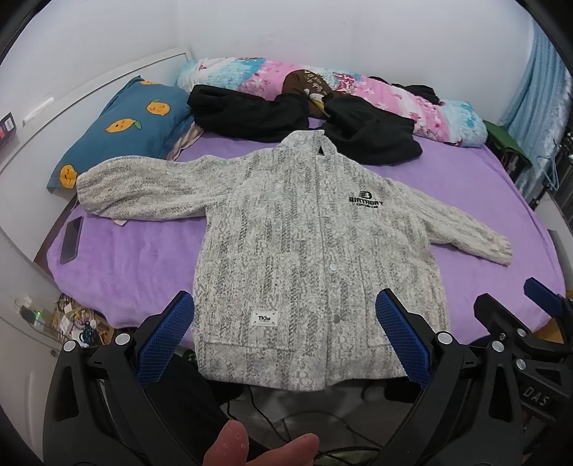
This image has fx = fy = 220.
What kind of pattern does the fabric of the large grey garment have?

A mottled, speckled grey

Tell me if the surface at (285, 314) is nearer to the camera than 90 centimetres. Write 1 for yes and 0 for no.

1

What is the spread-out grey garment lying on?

It is lying on a bed with a purple sheet.

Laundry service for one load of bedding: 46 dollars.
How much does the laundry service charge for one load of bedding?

46 dollars

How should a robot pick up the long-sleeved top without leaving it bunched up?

Grip it gently at both shoulders and lift it slowly so that the fabric hangs straight.

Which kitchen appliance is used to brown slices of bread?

A toaster

